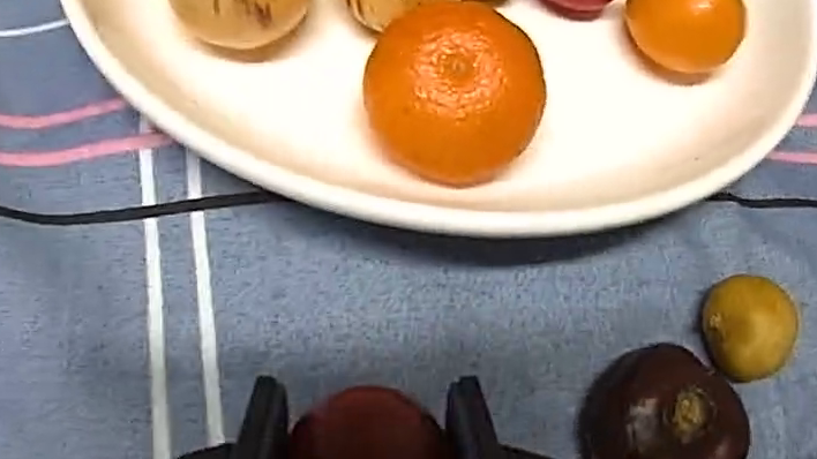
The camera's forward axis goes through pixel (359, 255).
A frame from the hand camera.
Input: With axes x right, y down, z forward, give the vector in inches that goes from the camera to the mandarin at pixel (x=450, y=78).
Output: (0.8, -1.2, 6.3)
